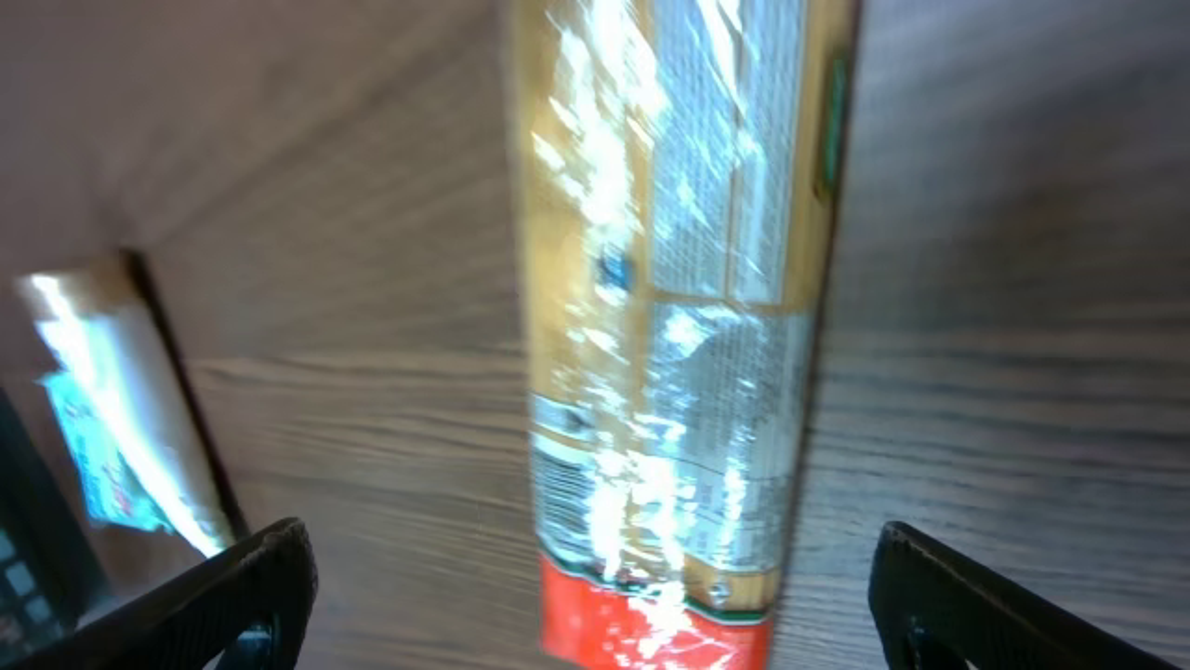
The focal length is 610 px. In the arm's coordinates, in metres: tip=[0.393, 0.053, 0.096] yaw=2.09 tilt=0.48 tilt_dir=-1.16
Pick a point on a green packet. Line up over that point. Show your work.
Green packet: pixel (121, 505)
Going straight down, the gripper lands at: (730, 365)
Offset right in the picture ≈ -0.397 m
Offset up in the picture ≈ -0.189 m
Picture right, in the arm's axes = (cos(yaw), sin(yaw)) = (cos(2.09), sin(2.09)) = (-0.496, 0.868)
Picture up, in the arm's axes = (-sin(yaw), cos(yaw)) = (-0.868, -0.496)
Move = offset right × picture right + offset up × picture up = -0.397 × (-0.496, 0.868) + (-0.189) × (-0.868, -0.496) = (0.361, -0.251) m
Target = tip + move = (0.393, 0.053) + (0.361, -0.251) = (0.754, -0.198) m
Length of the move = √(0.361² + (-0.251)²) = 0.440 m
Already lined up (within 0.02 m)? 0.440 ≥ 0.02, so no
